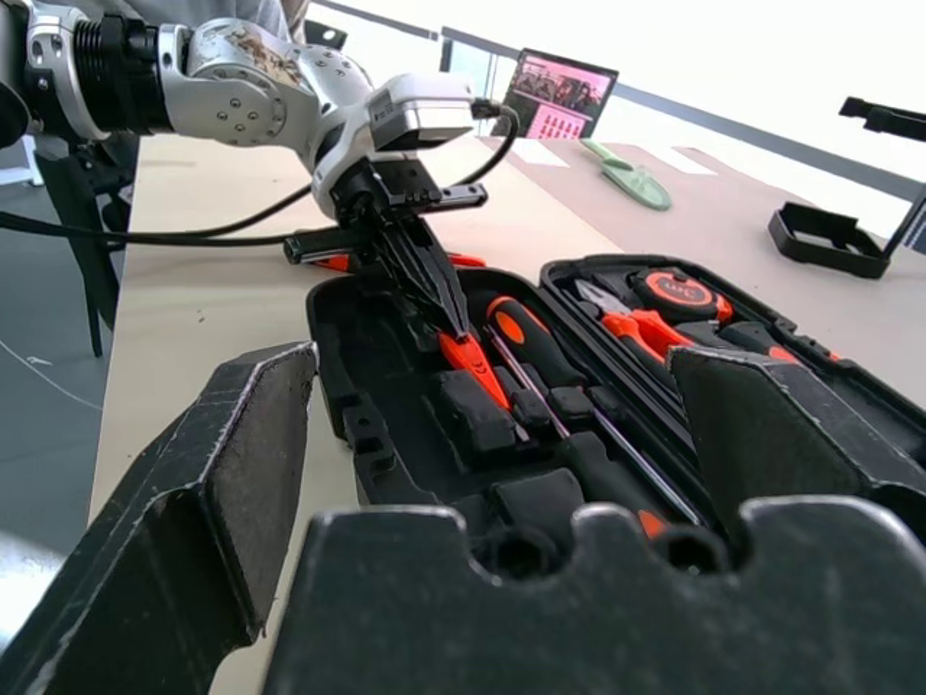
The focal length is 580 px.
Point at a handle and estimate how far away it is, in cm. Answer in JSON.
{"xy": [528, 339], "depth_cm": 30.7}
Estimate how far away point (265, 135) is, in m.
0.325
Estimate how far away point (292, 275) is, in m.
0.381
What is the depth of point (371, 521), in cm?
5.1
